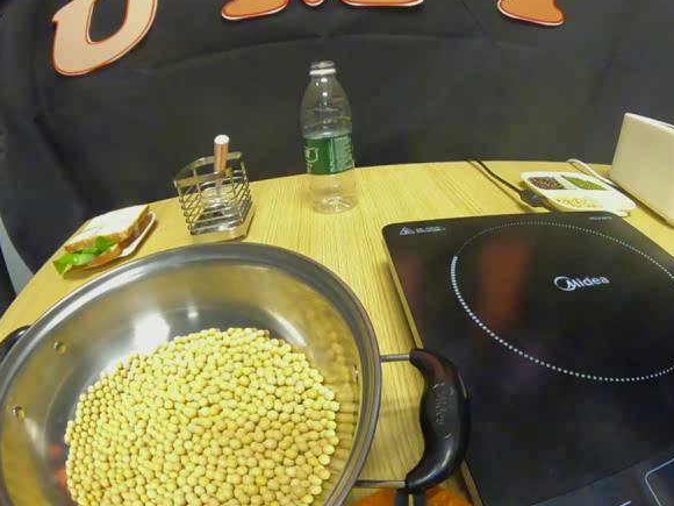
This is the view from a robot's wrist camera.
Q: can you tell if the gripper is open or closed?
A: no, too little of the gripper is in view to tell if it's open or closed.
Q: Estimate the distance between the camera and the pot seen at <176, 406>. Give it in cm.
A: 21.7 cm, roughly.
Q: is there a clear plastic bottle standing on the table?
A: yes, a clear plastic bottle is standing toward the back of the table.
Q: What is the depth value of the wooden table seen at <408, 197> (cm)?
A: I'd estimate 53.0 cm.
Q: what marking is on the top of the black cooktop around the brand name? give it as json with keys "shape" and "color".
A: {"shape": "dotted circle", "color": "white"}
